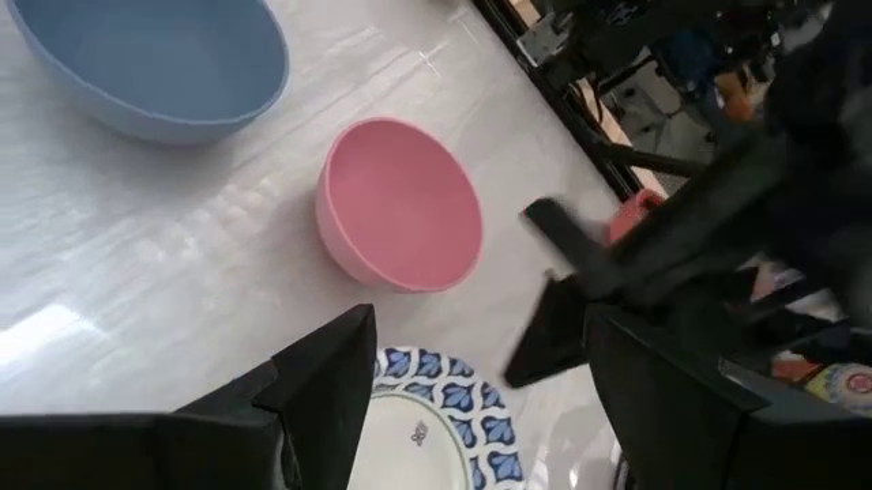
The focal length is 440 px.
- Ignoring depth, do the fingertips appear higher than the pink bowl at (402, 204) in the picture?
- no
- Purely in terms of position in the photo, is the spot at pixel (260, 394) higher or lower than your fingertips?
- lower
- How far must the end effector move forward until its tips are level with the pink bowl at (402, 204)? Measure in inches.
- 12.4 in
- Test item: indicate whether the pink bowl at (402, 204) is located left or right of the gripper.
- left
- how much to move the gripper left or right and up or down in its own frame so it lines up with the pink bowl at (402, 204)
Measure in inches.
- left 1.9 in, then down 1.9 in
